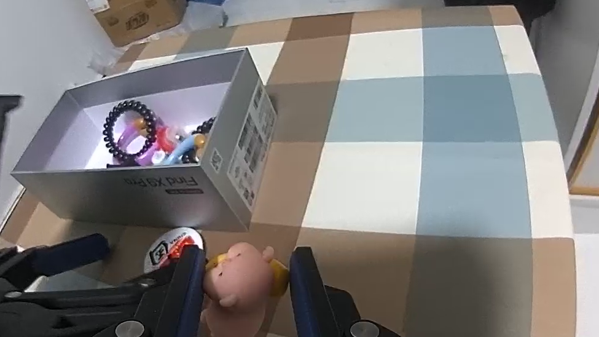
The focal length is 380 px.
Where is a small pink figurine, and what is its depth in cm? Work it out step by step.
Pixel: (243, 277)
Edge pixels: (205, 270), (265, 309)
Size in the image = sqrt((265 - 205)^2 + (309 - 270)^2) = 72 px
Real size: about 2.1 cm
Distance = focal length * real size / size in the image = 380 * 2.1 / 72 = 11.1 cm
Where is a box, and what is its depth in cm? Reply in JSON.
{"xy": [226, 202], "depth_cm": 19.8}
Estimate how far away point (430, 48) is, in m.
0.259
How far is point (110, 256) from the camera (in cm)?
24.5
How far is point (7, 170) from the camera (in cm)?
96.4
